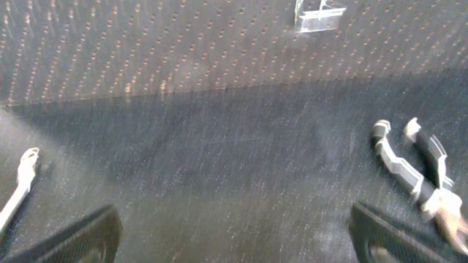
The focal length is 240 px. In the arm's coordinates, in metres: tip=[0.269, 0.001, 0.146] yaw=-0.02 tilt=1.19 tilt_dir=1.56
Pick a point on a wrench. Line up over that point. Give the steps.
Wrench: at (17, 191)
Spot straight below the gripper: below the image
Error right in the image ≈ -0.250 m
Error up in the image ≈ 0.073 m
Image right, in the arm's axes = (cos(yaw), sin(yaw)) = (cos(-0.02), sin(-0.02)) = (1.000, -0.020)
Image up, in the arm's axes = (-sin(yaw), cos(yaw)) = (0.020, 1.000)
Move = error right * image right + error up * image up = -0.250 * (1.000, -0.020) + 0.073 * (0.020, 1.000) = (-0.249, 0.078) m
Goal = tip + move = (0.269, 0.001) + (-0.249, 0.078) = (0.020, 0.079) m
Distance to move = sqrt((-0.249)^2 + 0.078^2) = 0.261 m
Lined up before the move (within 0.02 m)? 0.261 >= 0.02, so no
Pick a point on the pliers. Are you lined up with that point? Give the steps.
Pliers: at (416, 174)
Spot straight below the gripper: below the image
Error right in the image ≈ 0.168 m
Error up in the image ≈ 0.092 m
Image right, in the arm's axes = (cos(yaw), sin(yaw)) = (cos(-0.02), sin(-0.02)) = (1.000, -0.020)
Image up, in the arm's axes = (-sin(yaw), cos(yaw)) = (0.020, 1.000)
Move = error right * image right + error up * image up = 0.168 * (1.000, -0.020) + 0.092 * (0.020, 1.000) = (0.170, 0.089) m
Goal = tip + move = (0.269, 0.001) + (0.170, 0.089) = (0.439, 0.090) m
Distance to move = sqrt(0.170^2 + 0.089^2) = 0.192 m
Lined up (within 0.02 m)? 0.192 >= 0.02, so no
